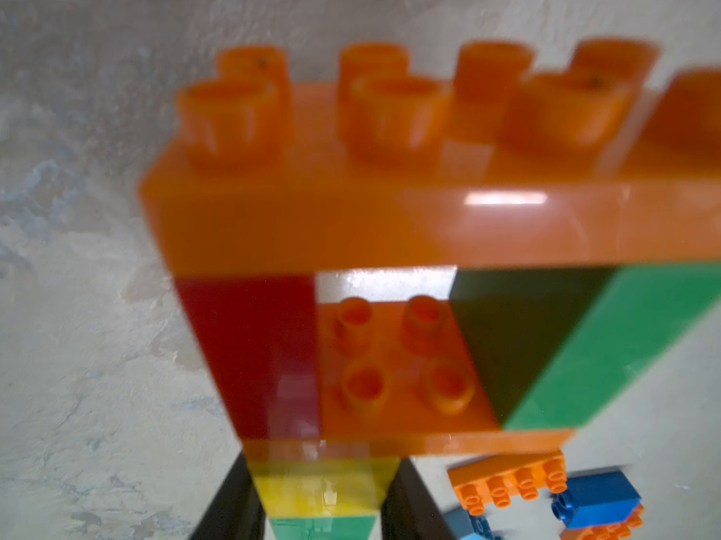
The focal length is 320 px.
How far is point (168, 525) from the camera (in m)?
0.210
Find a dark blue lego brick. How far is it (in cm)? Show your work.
Location: (600, 499)
Endpoints: (592, 475), (599, 525)
Size in the image = √((599 - 592)² + (525 - 475)²) = 50 px
Physical size ≈ 3.1 cm
Distance from the camera = focal length · physical size / size in the image = 320 · 3.1 / 50 = 19.8 cm
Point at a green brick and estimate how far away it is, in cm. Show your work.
Location: (308, 532)
Endpoints: (274, 533), (371, 530)
Size in the image = √((371 - 274)² + (533 - 530)²) = 97 px
Physical size ≈ 2.9 cm
Distance from the camera = focal length · physical size / size in the image = 320 · 2.9 / 97 = 9.6 cm
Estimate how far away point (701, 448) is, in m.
0.200
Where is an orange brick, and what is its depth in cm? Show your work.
Location: (498, 477)
Endpoints: (456, 493), (564, 464)
Size in the image = √((564 - 456)² + (493 - 464)²) = 112 px
Physical size ≈ 6.2 cm
Distance from the camera = focal length · physical size / size in the image = 320 · 6.2 / 112 = 17.7 cm
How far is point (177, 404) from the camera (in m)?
0.151
